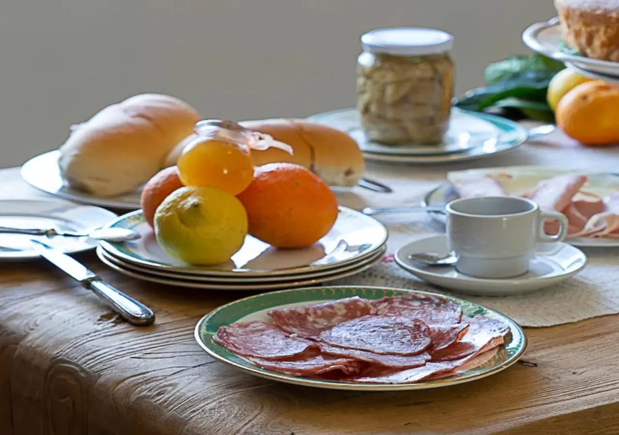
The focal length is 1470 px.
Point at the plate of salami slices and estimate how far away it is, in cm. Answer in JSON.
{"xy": [360, 338], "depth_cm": 87.3}
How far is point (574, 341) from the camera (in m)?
0.92
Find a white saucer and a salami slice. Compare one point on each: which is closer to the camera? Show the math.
White saucer: at (532, 281), depth: about 98.2 cm
Salami slice: at (421, 370), depth: about 83.6 cm
Depths: 83.6 < 98.2
Answer: salami slice
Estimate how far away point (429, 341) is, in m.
0.87
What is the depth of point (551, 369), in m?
0.87
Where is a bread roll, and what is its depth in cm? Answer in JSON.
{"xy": [124, 143], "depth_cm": 123.0}
